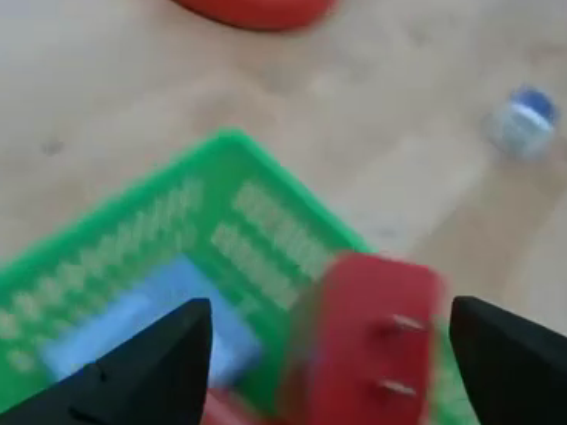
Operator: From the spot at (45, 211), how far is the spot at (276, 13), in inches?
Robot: It's about 6.9 in.
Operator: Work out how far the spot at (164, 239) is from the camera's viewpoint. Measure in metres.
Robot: 0.170 m.
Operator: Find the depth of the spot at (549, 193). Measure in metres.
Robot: The camera is 0.316 m from the spot at (549, 193).
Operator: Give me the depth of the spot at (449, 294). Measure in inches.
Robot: 9.6 in from the camera.
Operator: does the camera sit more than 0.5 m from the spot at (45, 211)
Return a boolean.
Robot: False
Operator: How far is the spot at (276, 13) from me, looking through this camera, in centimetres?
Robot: 29.0 cm from the camera.
